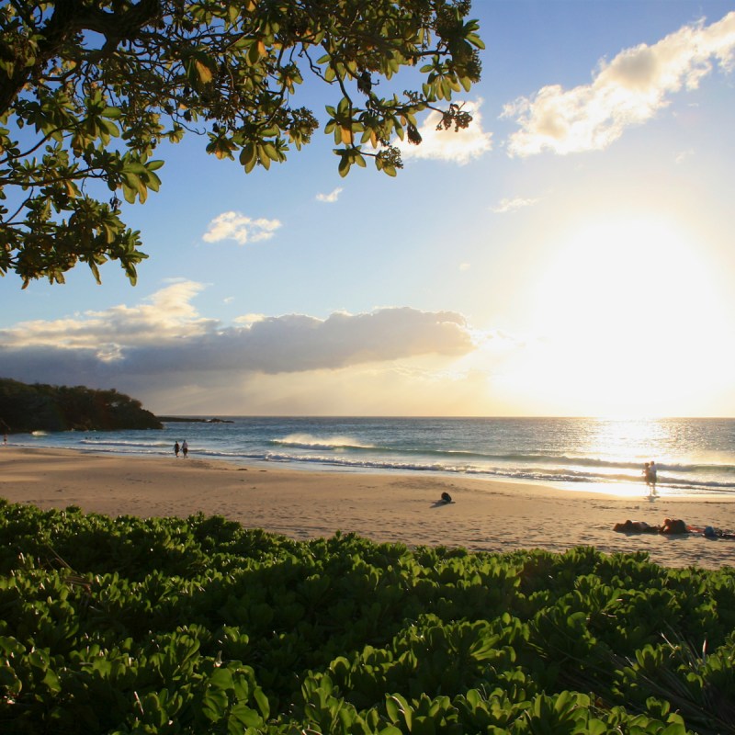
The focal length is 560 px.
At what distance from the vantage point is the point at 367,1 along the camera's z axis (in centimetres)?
377

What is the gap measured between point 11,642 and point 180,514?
12773 mm

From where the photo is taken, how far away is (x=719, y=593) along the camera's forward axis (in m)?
3.28

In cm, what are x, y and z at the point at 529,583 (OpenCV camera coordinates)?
(101, 135, 351)

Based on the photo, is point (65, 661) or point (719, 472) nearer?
point (65, 661)

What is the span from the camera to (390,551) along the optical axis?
4.09m

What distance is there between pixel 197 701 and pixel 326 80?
3.79 metres

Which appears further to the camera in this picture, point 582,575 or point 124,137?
point 124,137

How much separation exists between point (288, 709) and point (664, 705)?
1328 millimetres

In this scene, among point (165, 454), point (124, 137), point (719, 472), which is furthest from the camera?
point (165, 454)

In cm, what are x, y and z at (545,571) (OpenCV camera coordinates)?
(120, 138, 379)

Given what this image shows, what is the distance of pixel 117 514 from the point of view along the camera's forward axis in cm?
1377

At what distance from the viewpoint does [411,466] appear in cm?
3394

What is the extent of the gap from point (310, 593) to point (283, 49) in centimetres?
385

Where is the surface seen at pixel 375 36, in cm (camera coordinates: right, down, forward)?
(5, -213, 361)

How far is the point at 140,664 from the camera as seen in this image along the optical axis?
1976 millimetres

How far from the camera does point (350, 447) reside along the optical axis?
2044 inches

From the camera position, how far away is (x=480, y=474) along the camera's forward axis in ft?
99.9

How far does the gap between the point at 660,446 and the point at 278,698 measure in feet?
229

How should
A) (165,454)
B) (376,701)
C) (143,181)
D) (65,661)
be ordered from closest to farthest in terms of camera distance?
(376,701), (65,661), (143,181), (165,454)

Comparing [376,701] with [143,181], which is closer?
[376,701]

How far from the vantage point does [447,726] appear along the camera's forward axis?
157cm

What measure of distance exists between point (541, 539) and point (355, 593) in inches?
383
